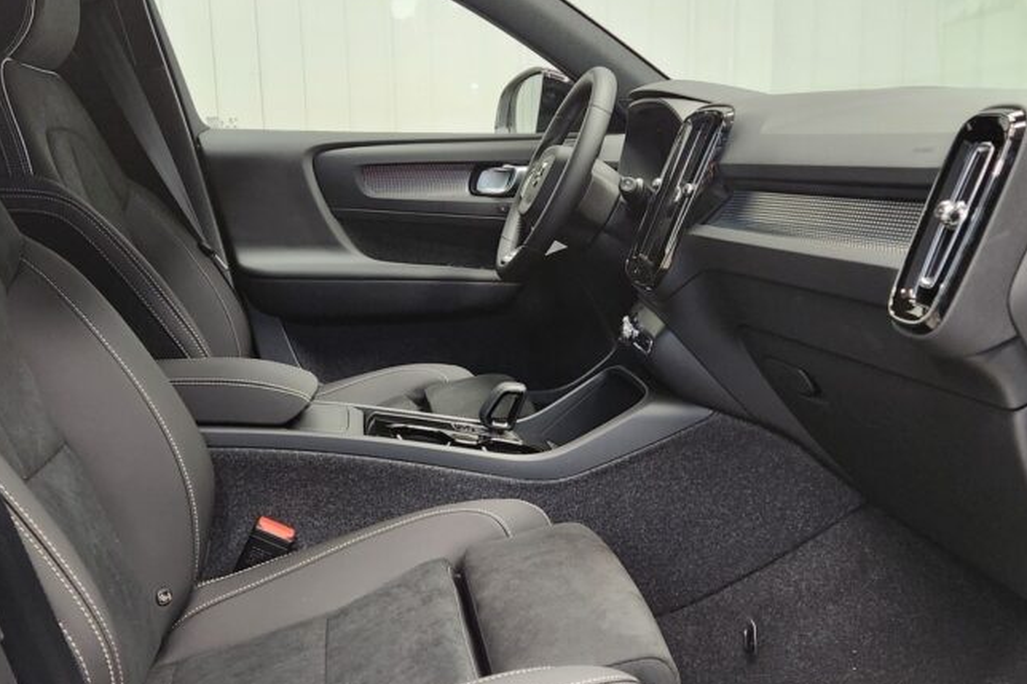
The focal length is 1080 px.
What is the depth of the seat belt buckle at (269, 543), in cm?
141.5
